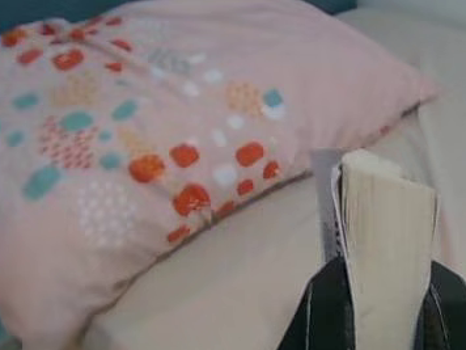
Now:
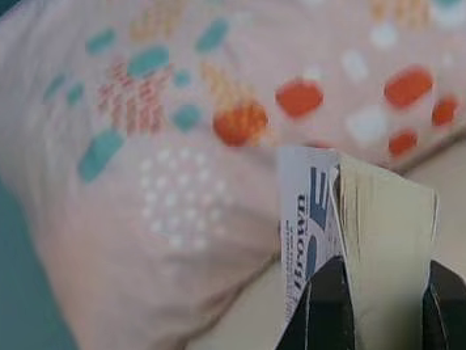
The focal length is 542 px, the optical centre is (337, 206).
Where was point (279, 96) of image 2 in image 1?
[171, 153]
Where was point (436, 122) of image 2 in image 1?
[265, 176]
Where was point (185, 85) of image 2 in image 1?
[107, 141]
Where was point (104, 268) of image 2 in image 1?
[45, 259]
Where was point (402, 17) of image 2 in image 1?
[246, 111]
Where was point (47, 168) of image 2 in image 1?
out of view
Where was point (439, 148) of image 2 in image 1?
[264, 193]
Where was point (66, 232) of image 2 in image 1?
[8, 236]
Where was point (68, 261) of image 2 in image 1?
[9, 256]
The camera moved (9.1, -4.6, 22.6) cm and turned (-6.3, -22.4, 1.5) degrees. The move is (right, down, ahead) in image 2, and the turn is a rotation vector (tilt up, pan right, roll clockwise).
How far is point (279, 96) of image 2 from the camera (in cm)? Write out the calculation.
Match in image 1: (171, 153)
Lens distortion: small
With the camera's turn undone = (171, 153) rotated by (6.3, 22.4, -1.5) degrees = (385, 96)
Shift in x = 385 - 279 = 106 px
Pixels from centre = 385 - 337 = 48 px
Depth = (focal length * move right - pixels from centre * move ahead) / shift = (542 * 9.1 - 48 * 22.6) / 106 = (4932.2 - 1084.8) / 106 = 3847.4 / 106 = 36.3 cm
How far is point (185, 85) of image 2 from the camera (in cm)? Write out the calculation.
Match in image 1: (107, 141)
Lens distortion: small
With the camera's turn undone = (107, 141) rotated by (6.3, 22.4, -1.5) degrees = (327, 90)
Shift in x = 327 - 185 = 142 px
Pixels from centre = 327 - 337 = -10 px
Depth = (focal length * move right - pixels from centre * move ahead) / shift = (542 * 9.1 - (-10) * 22.6) / 142 = (4932.2 - (-226)) / 142 = 5158.2 / 142 = 36.3 cm
